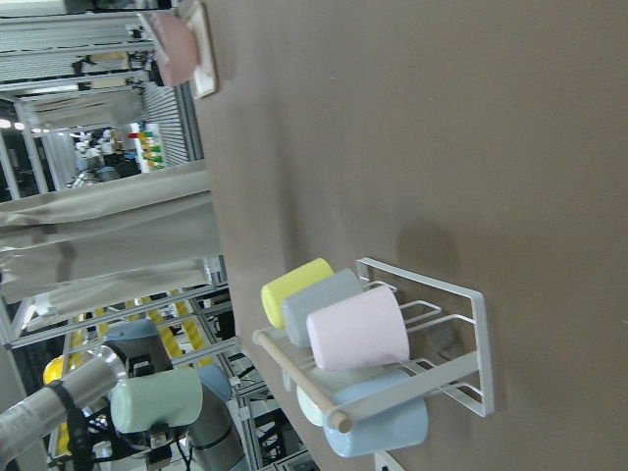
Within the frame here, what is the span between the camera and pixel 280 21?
2.386 feet

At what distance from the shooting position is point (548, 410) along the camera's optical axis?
39.8cm

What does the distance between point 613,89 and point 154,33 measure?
125.7cm

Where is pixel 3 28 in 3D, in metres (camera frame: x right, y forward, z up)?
(-0.868, 1.254, 0.571)

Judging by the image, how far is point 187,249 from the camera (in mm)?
2185

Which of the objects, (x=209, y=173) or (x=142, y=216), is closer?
(x=209, y=173)

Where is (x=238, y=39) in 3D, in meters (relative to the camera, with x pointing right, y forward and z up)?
(-0.157, 0.935, 0.400)

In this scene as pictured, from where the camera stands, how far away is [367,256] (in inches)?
25.19

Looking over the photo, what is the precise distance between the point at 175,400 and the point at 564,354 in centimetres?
45.4

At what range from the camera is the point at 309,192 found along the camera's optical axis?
0.778 meters

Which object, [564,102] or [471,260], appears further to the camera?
[471,260]

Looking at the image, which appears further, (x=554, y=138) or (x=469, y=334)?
(x=469, y=334)

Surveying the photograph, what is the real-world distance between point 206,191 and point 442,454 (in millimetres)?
1715

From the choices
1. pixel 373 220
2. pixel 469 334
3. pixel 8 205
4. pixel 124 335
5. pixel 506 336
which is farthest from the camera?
pixel 8 205

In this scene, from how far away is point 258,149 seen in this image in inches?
39.09

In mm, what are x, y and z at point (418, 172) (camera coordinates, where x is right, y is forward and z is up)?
(111, 487, 66)

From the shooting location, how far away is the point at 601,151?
300 mm

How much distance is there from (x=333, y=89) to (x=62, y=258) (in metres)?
1.786

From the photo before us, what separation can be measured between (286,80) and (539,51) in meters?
0.498

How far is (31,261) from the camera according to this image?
6.321ft

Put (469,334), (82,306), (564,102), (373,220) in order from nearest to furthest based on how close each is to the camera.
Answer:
1. (564,102)
2. (469,334)
3. (373,220)
4. (82,306)

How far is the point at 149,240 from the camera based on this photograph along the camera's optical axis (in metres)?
2.100

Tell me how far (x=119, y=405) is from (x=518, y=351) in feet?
1.530
